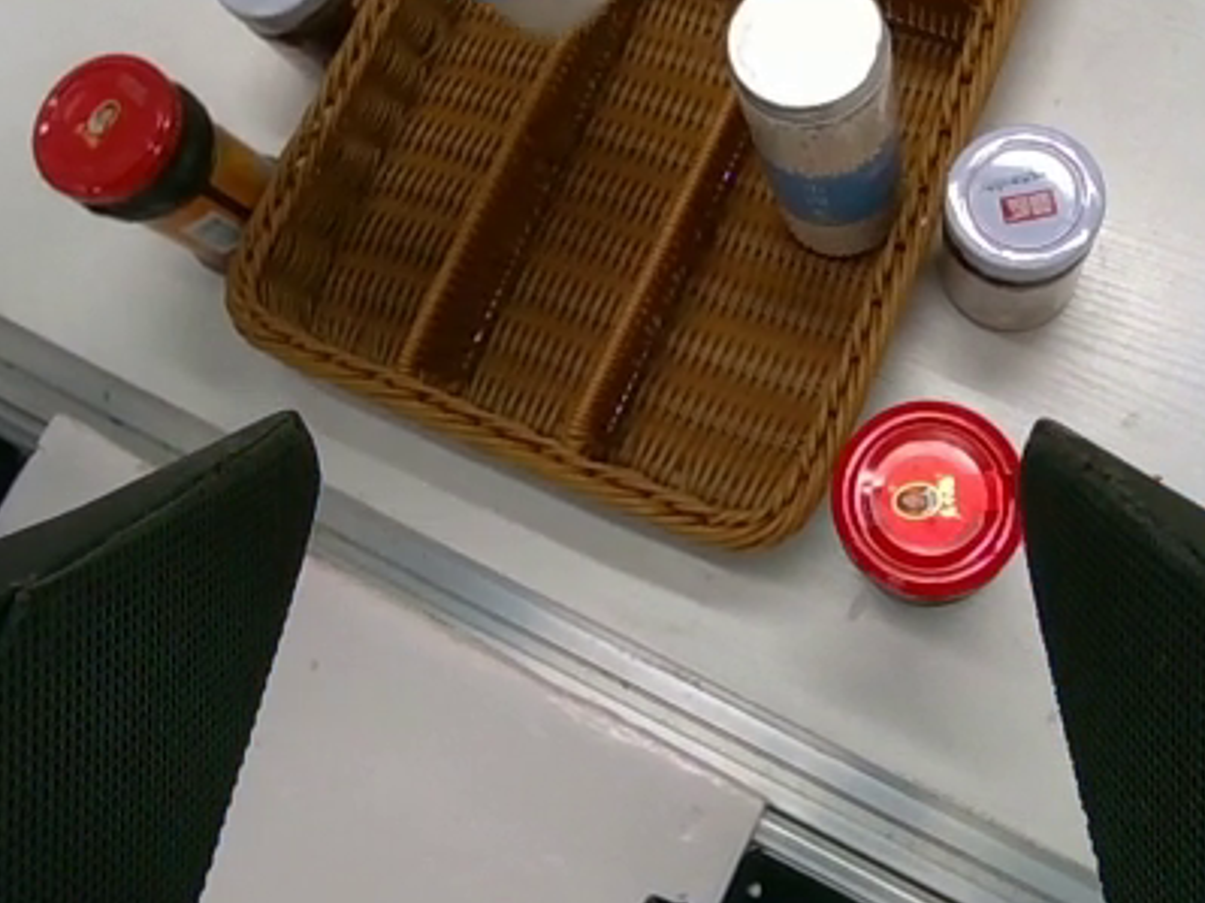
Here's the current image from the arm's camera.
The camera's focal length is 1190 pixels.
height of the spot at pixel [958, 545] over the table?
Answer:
13.4 centimeters
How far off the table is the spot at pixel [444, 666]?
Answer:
0.0 centimeters
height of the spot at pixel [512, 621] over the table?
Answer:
0.0 centimeters
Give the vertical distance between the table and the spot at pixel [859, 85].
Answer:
15.9 centimeters
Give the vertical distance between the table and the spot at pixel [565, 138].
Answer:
2.0 centimeters
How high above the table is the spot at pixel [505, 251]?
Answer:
2.3 centimeters
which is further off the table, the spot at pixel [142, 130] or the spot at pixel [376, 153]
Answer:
The spot at pixel [142, 130]
